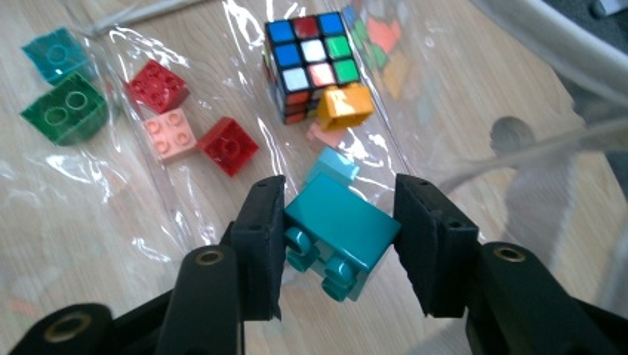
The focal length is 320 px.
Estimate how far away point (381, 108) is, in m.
0.289
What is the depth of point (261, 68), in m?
0.275
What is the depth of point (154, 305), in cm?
6.3
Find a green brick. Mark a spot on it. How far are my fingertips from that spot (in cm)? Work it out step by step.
Where the fingertips would meet: at (338, 196), depth ≈ 11.2 cm
Green brick: at (65, 114), depth ≈ 22.5 cm
Ahead = object depth - fingertip depth = 22.5 - 11.2 = 11.3 cm
Right of the fingertips ≈ -18.2 cm
Down from the fingertips ≈ -5.1 cm
Distance = sqrt(ahead^2 + right^2 + down^2) = sqrt(11.3^2 + (-18.2)^2 + (-5.1)^2) = 22.0 cm
